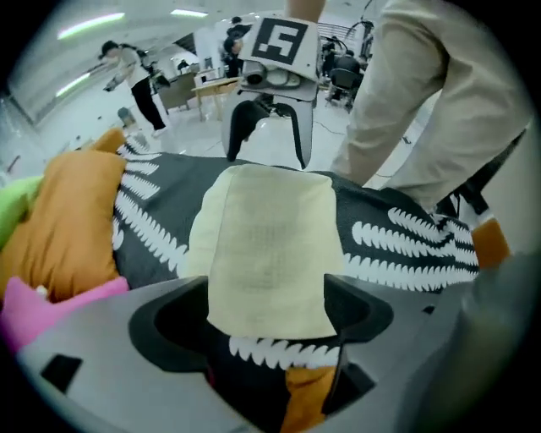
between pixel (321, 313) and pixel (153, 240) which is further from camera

Pixel (153, 240)

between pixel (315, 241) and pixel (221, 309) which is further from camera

Pixel (315, 241)

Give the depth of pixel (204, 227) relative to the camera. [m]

0.198 m

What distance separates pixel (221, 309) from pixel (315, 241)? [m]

0.162 m

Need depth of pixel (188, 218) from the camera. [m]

0.212 m

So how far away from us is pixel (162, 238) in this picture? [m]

0.192 m

